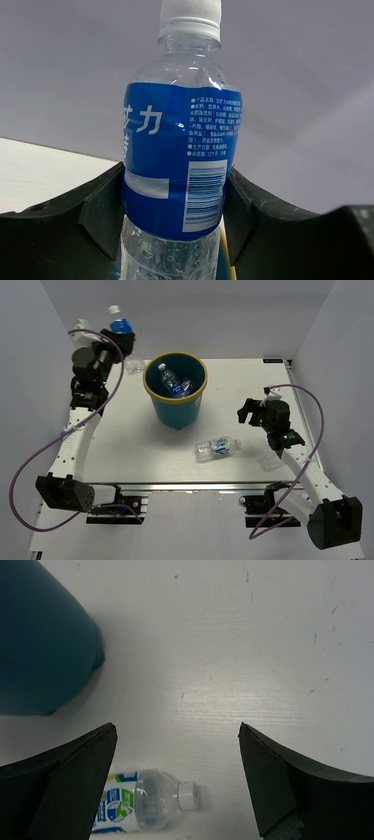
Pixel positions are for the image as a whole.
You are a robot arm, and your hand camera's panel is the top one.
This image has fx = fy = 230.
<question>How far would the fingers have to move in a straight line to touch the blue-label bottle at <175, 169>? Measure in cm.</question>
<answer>5.4 cm.</answer>
